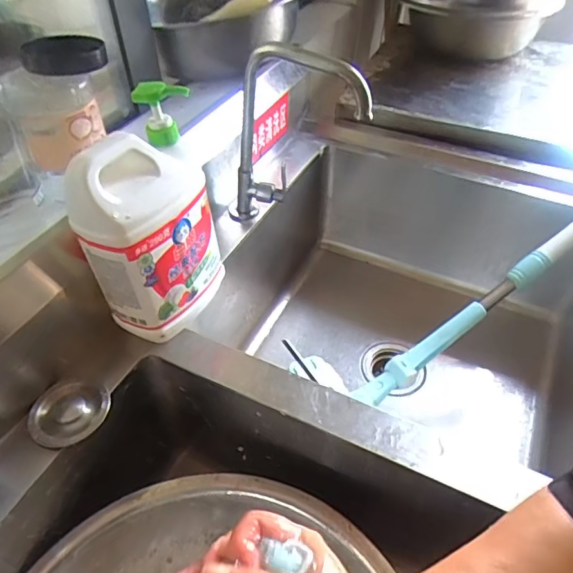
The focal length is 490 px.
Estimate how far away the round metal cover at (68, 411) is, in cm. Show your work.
Endpoints: (28, 413), (108, 413)
Physical span ≈ 8.7 cm
Span in the image = 108 − 28 = 80 px
Distance from the camera = focal length × physical span ÷ span in the image = 490 × 8.7 ÷ 80 = 53.3 cm
